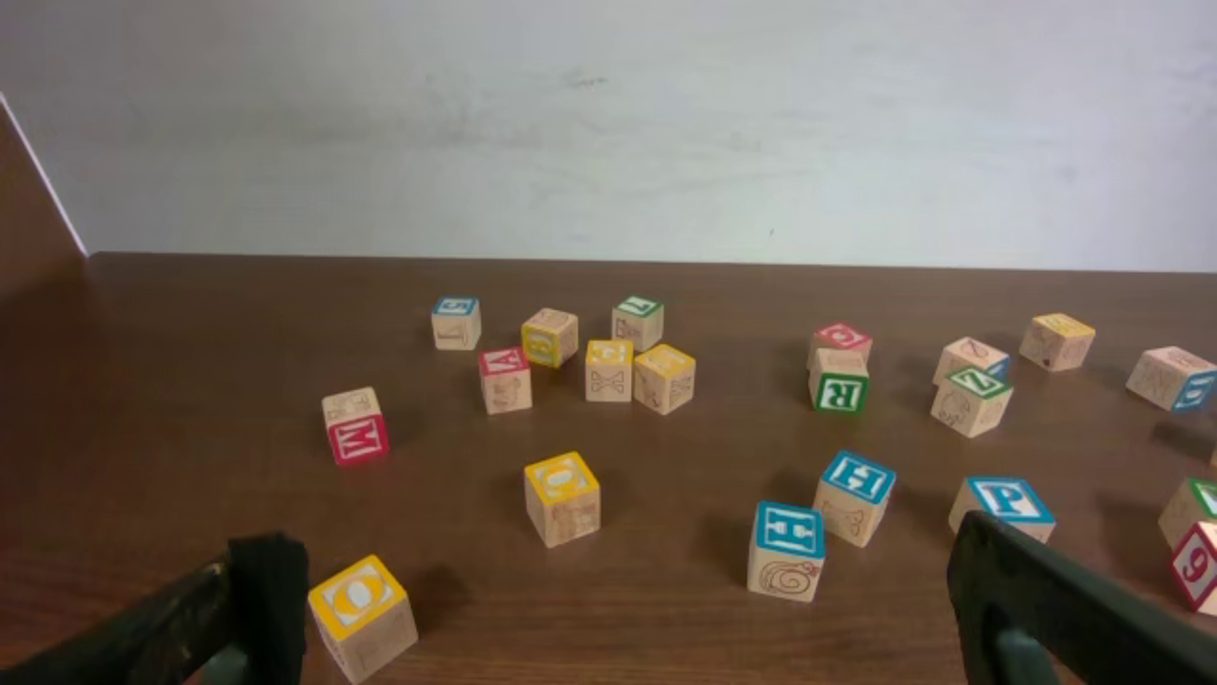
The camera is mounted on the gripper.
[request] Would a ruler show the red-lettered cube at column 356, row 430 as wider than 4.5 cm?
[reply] No
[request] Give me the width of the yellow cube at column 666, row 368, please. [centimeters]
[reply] 3.9 cm
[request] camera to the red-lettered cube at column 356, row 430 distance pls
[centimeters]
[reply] 35.5 cm
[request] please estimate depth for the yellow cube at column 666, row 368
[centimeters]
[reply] 39.8 cm
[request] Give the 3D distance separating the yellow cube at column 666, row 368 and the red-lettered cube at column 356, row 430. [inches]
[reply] 7.5 in
